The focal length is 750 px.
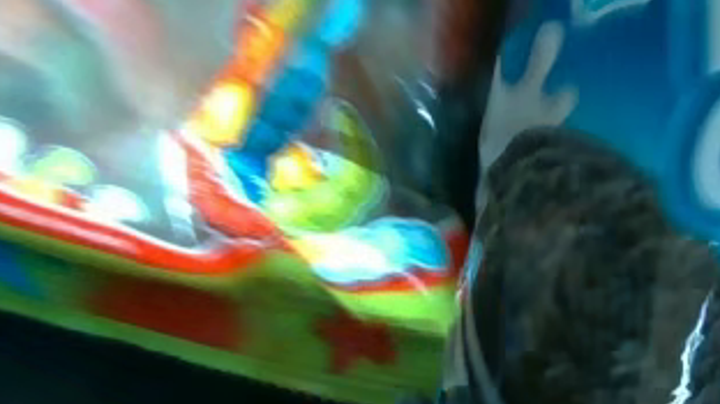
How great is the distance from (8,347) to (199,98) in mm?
67

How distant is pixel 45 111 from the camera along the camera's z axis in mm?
139

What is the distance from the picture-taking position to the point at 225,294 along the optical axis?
0.467 ft

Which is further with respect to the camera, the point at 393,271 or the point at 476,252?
the point at 393,271

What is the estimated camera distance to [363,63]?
12.0cm

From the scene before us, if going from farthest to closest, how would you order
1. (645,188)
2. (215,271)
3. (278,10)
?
1. (215,271)
2. (278,10)
3. (645,188)

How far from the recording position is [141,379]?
146 mm

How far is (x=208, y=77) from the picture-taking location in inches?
4.82

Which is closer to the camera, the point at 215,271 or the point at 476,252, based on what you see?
the point at 476,252

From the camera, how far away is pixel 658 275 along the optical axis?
8.5cm

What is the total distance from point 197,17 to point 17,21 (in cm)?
3.9

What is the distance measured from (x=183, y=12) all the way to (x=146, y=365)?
69 mm

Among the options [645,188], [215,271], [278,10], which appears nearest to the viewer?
[645,188]

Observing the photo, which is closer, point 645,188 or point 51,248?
point 645,188

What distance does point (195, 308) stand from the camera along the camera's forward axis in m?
0.145

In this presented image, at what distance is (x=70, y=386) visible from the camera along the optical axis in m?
0.143

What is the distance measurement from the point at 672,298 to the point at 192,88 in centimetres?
8.0

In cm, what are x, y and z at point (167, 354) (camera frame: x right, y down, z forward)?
(-3.7, 2.9, 15.0)

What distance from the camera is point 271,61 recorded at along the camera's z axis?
0.389ft

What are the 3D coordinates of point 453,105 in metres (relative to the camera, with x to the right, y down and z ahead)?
(0.016, -0.016, 0.125)

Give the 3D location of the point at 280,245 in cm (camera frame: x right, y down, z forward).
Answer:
(-1.3, 0.7, 12.9)

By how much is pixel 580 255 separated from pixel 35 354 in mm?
111

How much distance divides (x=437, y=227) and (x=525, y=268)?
0.036m
